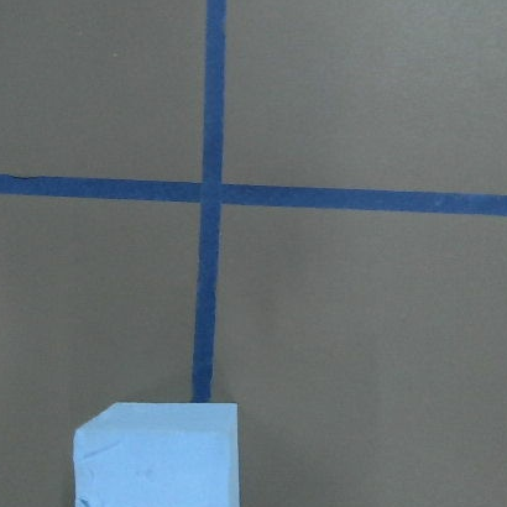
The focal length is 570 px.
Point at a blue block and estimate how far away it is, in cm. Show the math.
Pixel: (156, 465)
Opposite edges: (76, 482), (238, 482)
Apparent size = 238 - 76 = 162 px
Actual size ≈ 6.0 cm
Depth = focal length × actual size / apparent size = 570 × 6.0 / 162 = 21.1 cm
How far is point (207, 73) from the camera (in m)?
0.28
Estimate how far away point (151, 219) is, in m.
0.28
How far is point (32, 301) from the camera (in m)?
0.28
